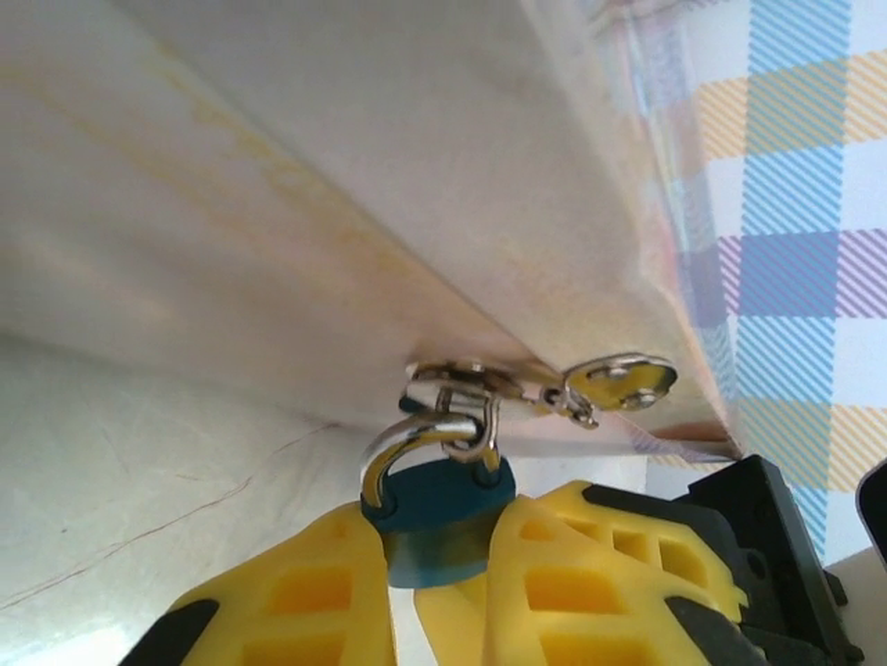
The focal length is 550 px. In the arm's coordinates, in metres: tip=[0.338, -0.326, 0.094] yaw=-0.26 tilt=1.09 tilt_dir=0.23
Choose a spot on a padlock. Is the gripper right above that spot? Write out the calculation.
Padlock: at (446, 504)
Spot straight below the gripper: (177, 479)
Error right in the picture: about -0.008 m, after correcting for the viewing angle (in raw pixels, the point is right of the landing spot)
Error up in the picture: about 0.010 m, after correcting for the viewing angle (in raw pixels, the point is below the landing spot)
Picture right, in the arm's axes = (cos(yaw), sin(yaw)) = (cos(-0.26), sin(-0.26)) = (0.966, -0.257)
Picture up, in the arm's axes = (-sin(yaw), cos(yaw)) = (0.257, 0.966)
Move = error right * picture right + error up * picture up = -0.008 * (0.966, -0.257) + 0.010 * (0.257, 0.966) = (-0.005, 0.012) m
New position = tip + move = (0.338, -0.326) + (-0.005, 0.012) = (0.333, -0.314) m
Length of the move = sqrt((-0.005)^2 + 0.012^2) = 0.013 m
Lined up (within 0.02 m)? 0.013 < 0.02, so yes
